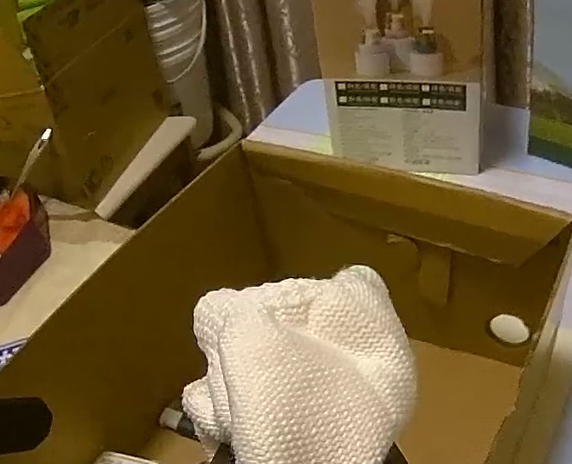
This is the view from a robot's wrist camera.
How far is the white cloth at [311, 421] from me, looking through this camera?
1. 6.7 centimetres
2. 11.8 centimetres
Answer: 2. 11.8 centimetres
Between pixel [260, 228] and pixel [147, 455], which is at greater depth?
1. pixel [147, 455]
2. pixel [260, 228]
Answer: 2. pixel [260, 228]
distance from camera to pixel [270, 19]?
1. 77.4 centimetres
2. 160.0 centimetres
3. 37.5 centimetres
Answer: 2. 160.0 centimetres
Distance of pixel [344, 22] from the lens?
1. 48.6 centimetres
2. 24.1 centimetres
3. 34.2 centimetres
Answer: 1. 48.6 centimetres
